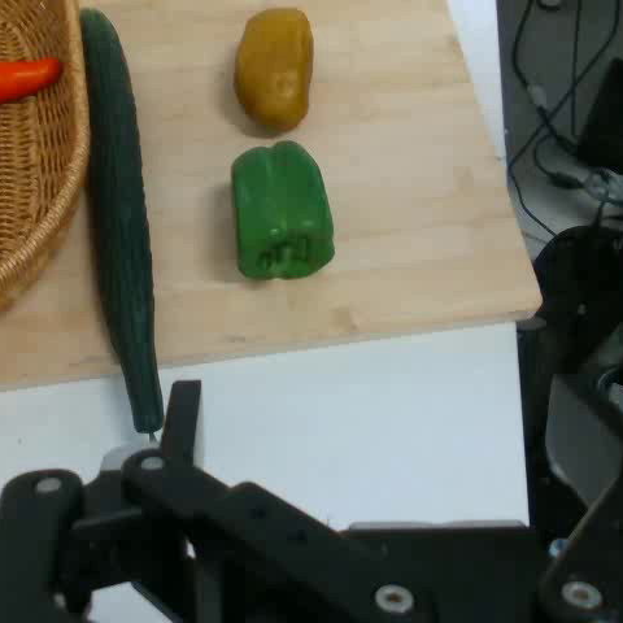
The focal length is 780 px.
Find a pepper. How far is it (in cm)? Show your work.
Position in the image: (280, 212)
Opposite edges: (277, 142), (288, 278)
Apparent span = sqrt((288 - 277)^2 + (278 - 142)^2) = 136 px
Physical span: about 8.7 cm
Depth = focal length * physical span / apparent span = 780 * 8.7 / 136 = 49.9 cm
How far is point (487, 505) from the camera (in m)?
0.457
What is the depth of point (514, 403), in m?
0.486
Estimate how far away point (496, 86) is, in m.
0.588
